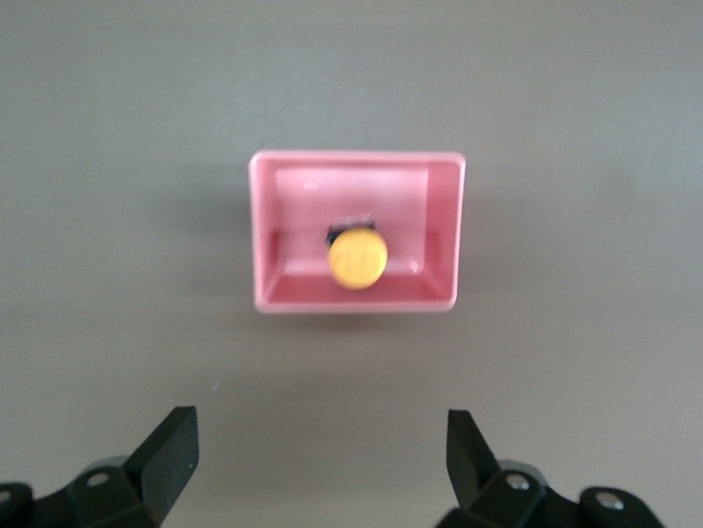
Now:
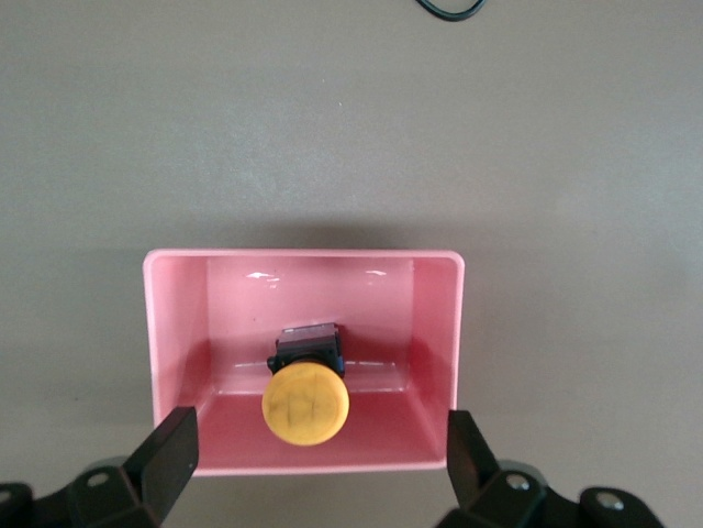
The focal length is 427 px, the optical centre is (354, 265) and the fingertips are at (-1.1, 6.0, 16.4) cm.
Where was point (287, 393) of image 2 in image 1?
[346, 248]
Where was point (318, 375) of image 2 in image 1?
[366, 237]
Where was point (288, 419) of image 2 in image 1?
[346, 267]
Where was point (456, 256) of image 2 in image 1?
[460, 157]
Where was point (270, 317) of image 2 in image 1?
[323, 213]
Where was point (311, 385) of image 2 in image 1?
[362, 242]
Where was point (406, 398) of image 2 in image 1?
[421, 276]
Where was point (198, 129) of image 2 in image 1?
[269, 71]
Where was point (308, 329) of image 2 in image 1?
[351, 220]
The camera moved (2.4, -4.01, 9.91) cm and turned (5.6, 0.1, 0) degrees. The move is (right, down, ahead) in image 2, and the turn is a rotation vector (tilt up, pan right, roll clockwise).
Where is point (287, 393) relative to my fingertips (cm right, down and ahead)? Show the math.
In image 1: (346, 248)
Lens distortion: small
Corrected for the turn = (346, 248) rotated by (-5.6, -0.1, 0) degrees = (345, 290)
Parallax in y = 290 - 393 = -103 px
Pixels from centre = 290 - 265 = 25 px
Depth = (focal length * move down - pixels from centre * move ahead) / parallax = (427 * (-4.01) - 25 * 9.91) / (-103) = (-1712.27 - 247.75) / (-103) = -1960.02 / (-103) = 19.0 cm
Right of the camera = (x - centre x) * depth / focal length = (287 - 354) * 19.0 / 427 = -3.0 cm
Down from the camera = (y - centre y) * depth / focal length = (393 - 265) * 19.0 / 427 = 5.7 cm
From the fingertips = (right, down, depth) - fingertips = (-3.0, 5.7, 19.0) - (-1.1, 6.0, 16.4) = (-1.9, -0.3, 2.6) cm
Between the fingers? no
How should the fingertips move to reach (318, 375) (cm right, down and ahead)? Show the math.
In image 1: (366, 237)
Lens distortion: small
Corrected for the turn = (366, 237) rotated by (-5.6, -0.1, 0) degrees = (365, 279)
Parallax in y = 279 - 375 = -96 px
Pixels from centre = 279 - 265 = 14 px
Depth = (focal length * move down - pixels from centre * move ahead) / parallax = (427 * (-4.01) - 14 * 9.91) / (-96) = (-1712.27 - 138.74) / (-96) = -1851.01 / (-96) = 19.3 cm
Right of the camera = (x - centre x) * depth / focal length = (318 - 354) * 19.3 / 427 = -1.6 cm
Down from the camera = (y - centre y) * depth / focal length = (375 - 265) * 19.3 / 427 = 5.0 cm
From the fingertips = (right, down, depth) - fingertips = (-1.6, 5.0, 19.3) - (-1.1, 6.0, 16.4) = (-0.5, -1.0, 2.9) cm
Between the fingers? no
